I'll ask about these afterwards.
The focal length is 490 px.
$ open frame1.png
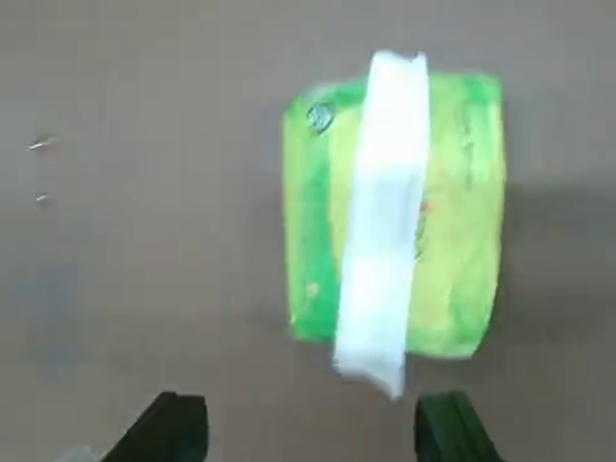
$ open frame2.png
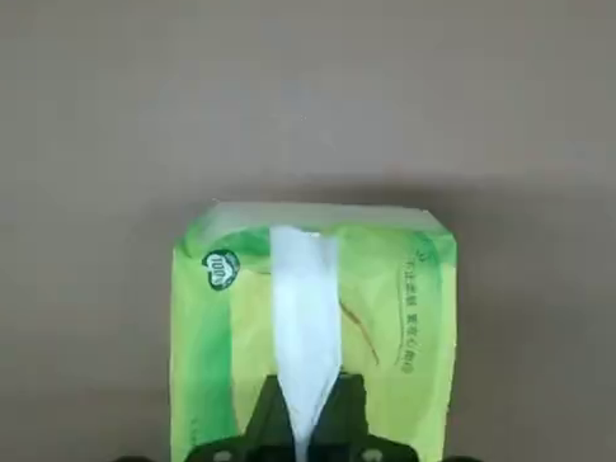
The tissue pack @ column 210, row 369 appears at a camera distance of 174 mm.
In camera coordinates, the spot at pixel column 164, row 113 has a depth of 226 mm.
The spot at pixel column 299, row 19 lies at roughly 217 mm from the camera.
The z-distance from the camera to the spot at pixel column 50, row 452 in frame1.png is 365 mm.
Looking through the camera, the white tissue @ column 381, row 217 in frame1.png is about 199 mm away.
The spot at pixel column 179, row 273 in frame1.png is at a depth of 322 mm.
